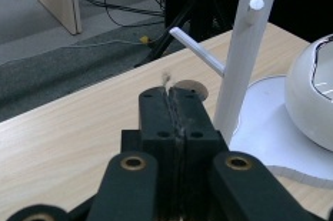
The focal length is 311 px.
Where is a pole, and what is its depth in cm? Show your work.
Position in the image: (249, 36)
Endpoints: (235, 24), (264, 32)
Apparent size = sqrt((264 - 235)**2 + (32 - 24)**2) = 30 px
Actual size ~ 2.0 cm
Distance = focal length * actual size / apparent size = 311 * 2.0 / 30 = 20.7 cm
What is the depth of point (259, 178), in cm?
6.6
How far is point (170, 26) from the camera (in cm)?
147.5
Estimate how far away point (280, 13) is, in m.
1.111
